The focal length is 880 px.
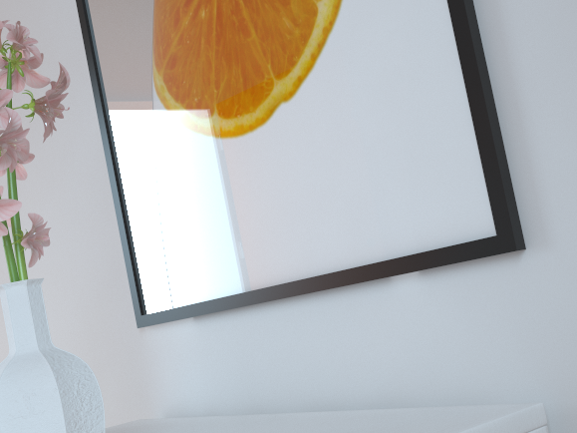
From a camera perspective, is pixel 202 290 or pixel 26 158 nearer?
pixel 26 158

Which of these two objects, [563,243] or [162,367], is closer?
[563,243]

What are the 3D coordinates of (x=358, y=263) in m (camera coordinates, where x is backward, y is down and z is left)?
(-1.15, 0.06, -0.09)

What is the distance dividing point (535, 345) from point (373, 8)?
1.45 ft

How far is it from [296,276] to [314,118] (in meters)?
0.22

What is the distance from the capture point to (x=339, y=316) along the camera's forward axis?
120cm

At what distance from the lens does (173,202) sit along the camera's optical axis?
145 centimetres

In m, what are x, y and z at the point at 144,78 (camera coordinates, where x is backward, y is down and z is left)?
(-1.48, -0.23, 0.24)

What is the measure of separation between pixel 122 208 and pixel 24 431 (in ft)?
2.13

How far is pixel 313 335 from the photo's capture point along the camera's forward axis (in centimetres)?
124

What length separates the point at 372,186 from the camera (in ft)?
3.69

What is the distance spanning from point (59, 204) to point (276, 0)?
757mm

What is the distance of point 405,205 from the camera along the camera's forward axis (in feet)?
3.57

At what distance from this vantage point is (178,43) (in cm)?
140

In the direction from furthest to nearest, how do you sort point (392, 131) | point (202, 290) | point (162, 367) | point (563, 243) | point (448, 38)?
point (162, 367) > point (202, 290) > point (392, 131) > point (448, 38) > point (563, 243)

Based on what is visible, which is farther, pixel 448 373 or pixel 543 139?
pixel 448 373

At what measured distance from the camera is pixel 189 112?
4.59 feet

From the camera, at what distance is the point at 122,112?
1547mm

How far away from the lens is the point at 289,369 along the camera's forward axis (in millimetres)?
1287

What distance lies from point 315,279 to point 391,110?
26 cm

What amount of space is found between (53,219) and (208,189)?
56 cm

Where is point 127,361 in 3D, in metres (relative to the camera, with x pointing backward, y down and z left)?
(-1.63, 0.27, 0.30)

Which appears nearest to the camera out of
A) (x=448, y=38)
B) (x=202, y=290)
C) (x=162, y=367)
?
(x=448, y=38)
